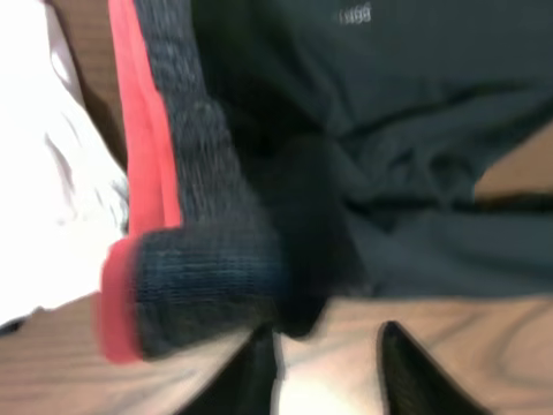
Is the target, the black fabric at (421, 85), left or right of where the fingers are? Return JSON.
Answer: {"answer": "right"}
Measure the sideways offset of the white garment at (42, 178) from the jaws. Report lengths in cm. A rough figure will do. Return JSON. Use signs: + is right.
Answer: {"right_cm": -16}
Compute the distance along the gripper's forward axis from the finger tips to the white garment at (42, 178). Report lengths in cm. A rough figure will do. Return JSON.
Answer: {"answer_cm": 12}
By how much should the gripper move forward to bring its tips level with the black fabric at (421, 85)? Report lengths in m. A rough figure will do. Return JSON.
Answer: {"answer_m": 0.25}
